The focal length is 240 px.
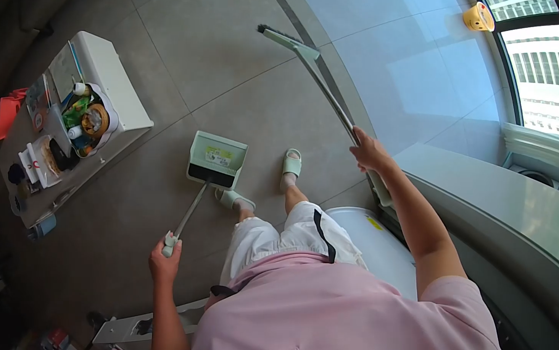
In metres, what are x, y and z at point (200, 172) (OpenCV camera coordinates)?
(-0.371, -0.013, 1.065)

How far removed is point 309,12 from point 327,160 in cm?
84.2

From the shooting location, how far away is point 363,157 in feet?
1.60

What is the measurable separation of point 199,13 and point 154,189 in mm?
1009

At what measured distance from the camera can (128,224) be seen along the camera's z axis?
124.6 cm

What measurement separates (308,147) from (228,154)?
423 mm

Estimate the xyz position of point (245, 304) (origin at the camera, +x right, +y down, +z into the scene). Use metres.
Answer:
(-0.037, 0.155, 0.248)

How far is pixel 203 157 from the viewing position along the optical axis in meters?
1.13

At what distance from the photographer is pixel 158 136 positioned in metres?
1.11

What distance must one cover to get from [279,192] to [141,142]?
0.80 metres

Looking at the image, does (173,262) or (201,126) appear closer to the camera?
(173,262)

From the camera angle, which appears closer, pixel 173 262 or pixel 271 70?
pixel 173 262

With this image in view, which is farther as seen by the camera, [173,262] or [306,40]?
[306,40]

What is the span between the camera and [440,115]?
1236mm

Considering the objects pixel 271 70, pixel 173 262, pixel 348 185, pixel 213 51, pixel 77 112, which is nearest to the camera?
pixel 173 262

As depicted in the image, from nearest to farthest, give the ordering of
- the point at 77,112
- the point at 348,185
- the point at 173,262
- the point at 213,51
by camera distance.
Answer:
the point at 173,262
the point at 77,112
the point at 213,51
the point at 348,185

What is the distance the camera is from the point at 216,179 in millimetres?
1087

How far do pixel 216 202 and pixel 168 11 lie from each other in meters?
1.13

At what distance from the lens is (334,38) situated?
45.42 inches

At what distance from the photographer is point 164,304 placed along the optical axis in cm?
39.3

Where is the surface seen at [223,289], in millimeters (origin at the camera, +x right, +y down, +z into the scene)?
(-96, 206, 377)

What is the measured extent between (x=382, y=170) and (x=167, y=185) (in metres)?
1.08

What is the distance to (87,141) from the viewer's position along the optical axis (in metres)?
0.73
